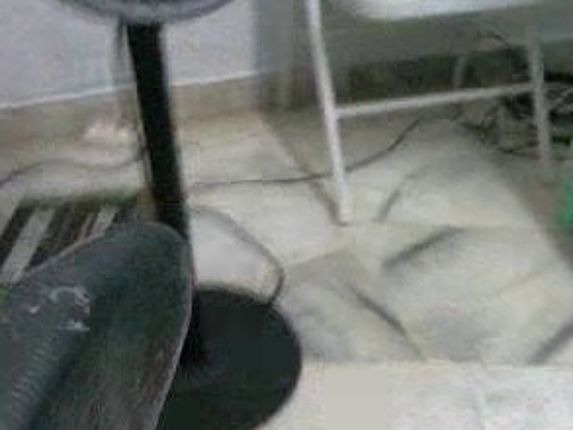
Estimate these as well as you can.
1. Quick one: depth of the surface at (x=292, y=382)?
1.019 meters
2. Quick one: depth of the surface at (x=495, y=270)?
1.187 meters
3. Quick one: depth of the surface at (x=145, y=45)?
0.796 meters
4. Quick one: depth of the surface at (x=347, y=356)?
1.066 meters
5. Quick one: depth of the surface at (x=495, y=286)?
1.161 meters
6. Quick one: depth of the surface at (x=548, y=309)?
1.121 meters
